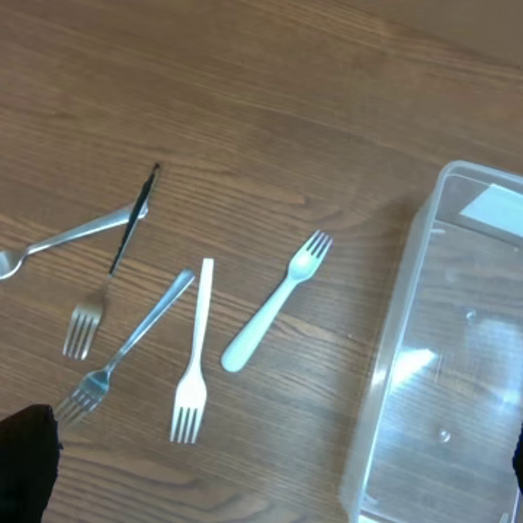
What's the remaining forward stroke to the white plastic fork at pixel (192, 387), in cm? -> 26.1 cm or so.
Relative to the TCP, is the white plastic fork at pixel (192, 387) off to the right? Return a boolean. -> false
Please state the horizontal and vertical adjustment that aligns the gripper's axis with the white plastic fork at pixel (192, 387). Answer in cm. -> Move 8.7 cm left and 21.5 cm down.
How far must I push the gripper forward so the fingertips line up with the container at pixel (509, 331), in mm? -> 322 mm.
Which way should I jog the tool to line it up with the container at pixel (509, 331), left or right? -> I'd say right.
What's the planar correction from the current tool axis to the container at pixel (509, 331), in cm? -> Go 22.0 cm right and 19.7 cm down.
